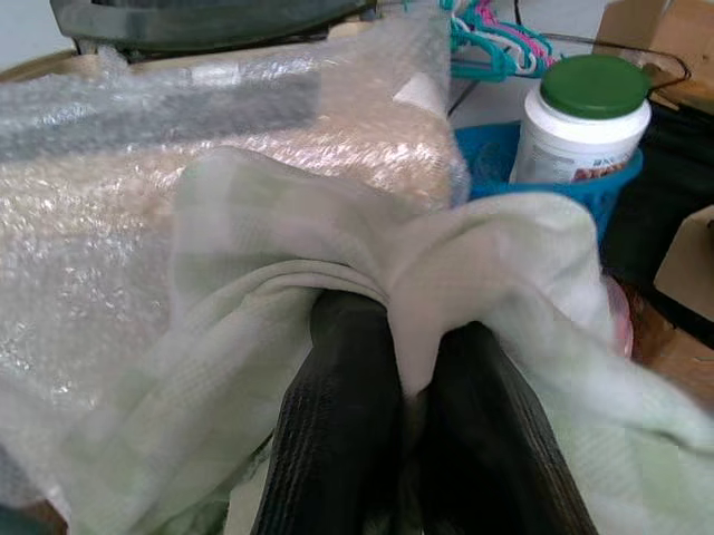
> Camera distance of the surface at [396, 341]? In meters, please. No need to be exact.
Roughly 0.06 m from the viewpoint.
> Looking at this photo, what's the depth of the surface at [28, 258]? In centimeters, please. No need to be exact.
Its depth is about 33 cm.
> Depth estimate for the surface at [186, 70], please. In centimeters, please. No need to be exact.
Its depth is about 34 cm.
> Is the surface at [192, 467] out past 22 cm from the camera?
no
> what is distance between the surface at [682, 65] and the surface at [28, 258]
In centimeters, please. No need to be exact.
I get 84 cm.
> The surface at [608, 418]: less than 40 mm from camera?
no
